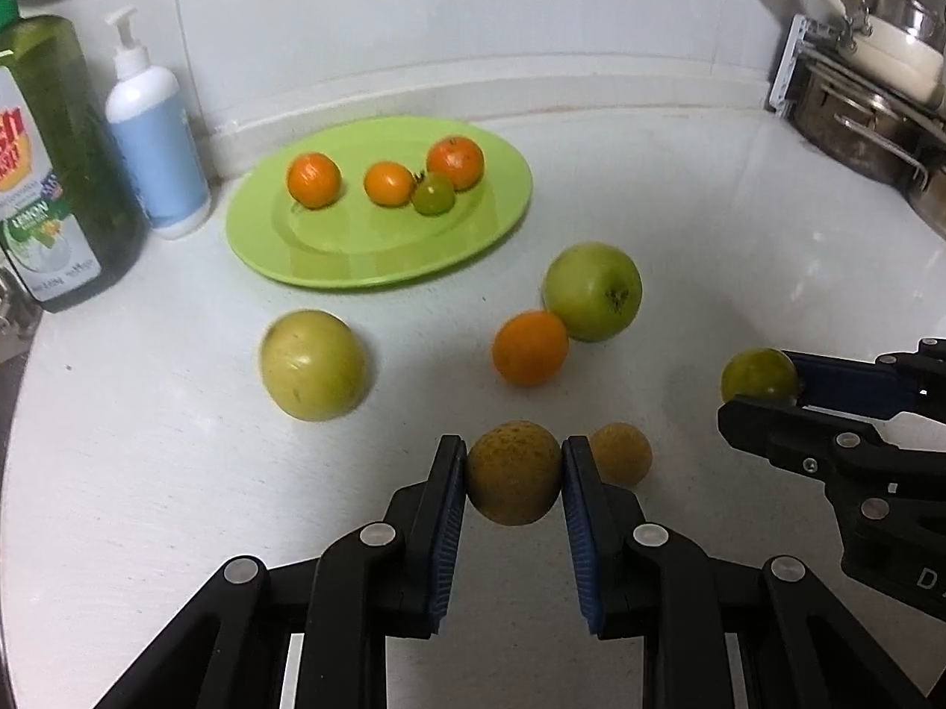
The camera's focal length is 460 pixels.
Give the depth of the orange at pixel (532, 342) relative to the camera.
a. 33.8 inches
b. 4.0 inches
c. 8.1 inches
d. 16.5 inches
c
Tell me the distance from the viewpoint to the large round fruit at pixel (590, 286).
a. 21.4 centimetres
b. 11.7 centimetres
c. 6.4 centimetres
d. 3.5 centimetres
a
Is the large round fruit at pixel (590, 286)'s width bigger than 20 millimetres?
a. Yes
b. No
a
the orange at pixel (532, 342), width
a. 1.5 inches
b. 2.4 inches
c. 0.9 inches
a
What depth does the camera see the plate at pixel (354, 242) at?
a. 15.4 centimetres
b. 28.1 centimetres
b
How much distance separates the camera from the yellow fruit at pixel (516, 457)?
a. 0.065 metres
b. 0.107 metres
b
